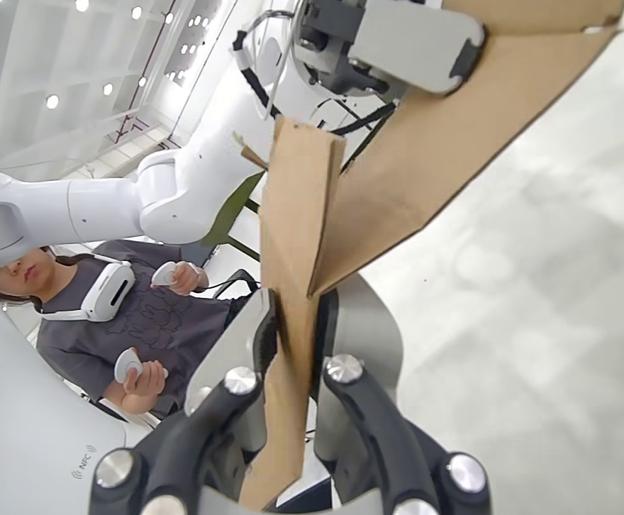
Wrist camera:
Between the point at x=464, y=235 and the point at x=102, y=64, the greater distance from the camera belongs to the point at x=102, y=64.
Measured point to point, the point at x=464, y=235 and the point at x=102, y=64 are 266.9 inches apart.
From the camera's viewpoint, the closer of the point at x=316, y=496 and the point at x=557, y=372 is the point at x=557, y=372.
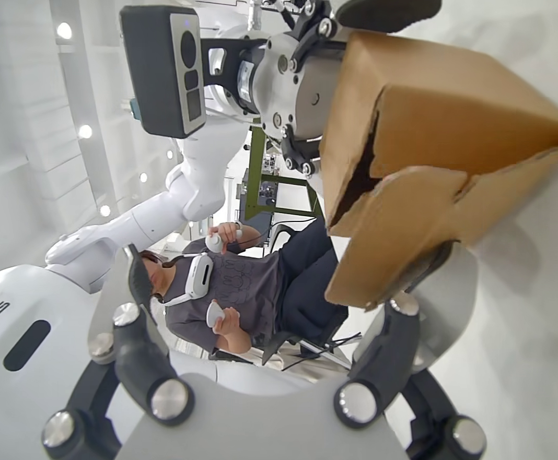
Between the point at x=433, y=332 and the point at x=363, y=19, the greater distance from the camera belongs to the point at x=363, y=19.
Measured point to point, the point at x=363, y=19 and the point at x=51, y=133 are 221.5 inches apart.
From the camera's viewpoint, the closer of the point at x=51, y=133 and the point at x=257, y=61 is the point at x=257, y=61.
